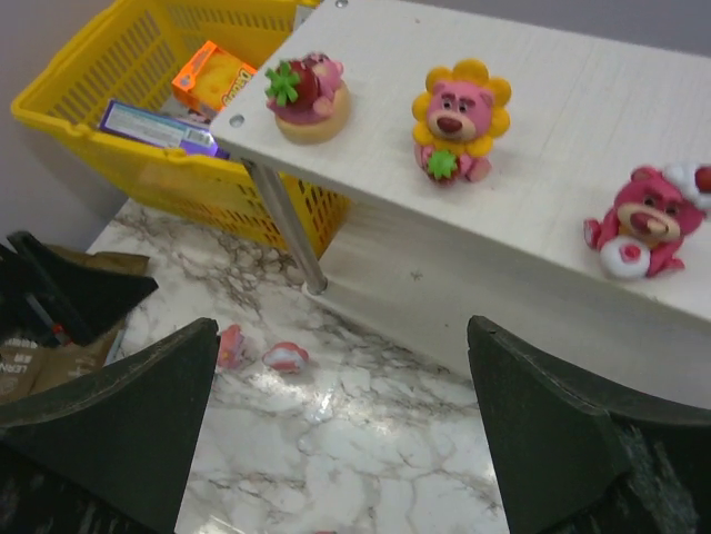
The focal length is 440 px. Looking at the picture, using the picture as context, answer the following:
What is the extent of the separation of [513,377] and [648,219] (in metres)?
0.144

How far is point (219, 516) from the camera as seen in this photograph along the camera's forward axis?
0.527m

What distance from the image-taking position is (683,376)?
464 millimetres

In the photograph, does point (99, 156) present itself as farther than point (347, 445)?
Yes

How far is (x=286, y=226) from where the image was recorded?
44.7cm

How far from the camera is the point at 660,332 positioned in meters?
0.489

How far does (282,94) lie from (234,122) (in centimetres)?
7.8

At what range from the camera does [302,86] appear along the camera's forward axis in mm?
276

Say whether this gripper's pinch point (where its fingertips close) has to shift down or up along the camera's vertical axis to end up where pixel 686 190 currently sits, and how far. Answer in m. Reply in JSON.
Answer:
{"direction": "up", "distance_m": 0.054}

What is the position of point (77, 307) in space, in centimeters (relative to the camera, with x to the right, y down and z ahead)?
(-22.4, 3.0, 34.4)

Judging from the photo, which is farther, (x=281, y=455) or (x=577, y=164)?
(x=281, y=455)

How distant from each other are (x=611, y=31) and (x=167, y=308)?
715mm

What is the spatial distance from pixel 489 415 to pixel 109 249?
31.16 inches

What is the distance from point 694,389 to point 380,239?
1.297ft

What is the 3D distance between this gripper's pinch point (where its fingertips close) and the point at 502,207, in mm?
160

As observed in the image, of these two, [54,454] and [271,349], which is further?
[271,349]

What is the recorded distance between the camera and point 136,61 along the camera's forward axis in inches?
28.25

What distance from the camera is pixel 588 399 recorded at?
0.077 meters

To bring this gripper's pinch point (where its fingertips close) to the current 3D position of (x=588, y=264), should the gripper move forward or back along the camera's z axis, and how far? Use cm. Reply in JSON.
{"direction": "forward", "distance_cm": 9.0}

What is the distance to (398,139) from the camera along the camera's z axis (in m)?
0.304

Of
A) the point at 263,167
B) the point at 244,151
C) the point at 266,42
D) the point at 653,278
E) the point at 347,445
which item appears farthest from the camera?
the point at 266,42

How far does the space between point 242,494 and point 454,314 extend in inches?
13.52

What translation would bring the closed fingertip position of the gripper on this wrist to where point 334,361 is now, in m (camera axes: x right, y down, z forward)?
(-0.026, 0.106, 0.450)

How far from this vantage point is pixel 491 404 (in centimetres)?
12.1

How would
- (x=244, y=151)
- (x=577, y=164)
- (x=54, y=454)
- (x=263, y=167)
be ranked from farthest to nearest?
(x=263, y=167) → (x=244, y=151) → (x=577, y=164) → (x=54, y=454)

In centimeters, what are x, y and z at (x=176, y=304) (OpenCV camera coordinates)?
(-28.6, 5.5, 68.1)

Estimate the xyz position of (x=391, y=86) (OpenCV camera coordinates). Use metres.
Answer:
(0.025, -0.140, 0.332)
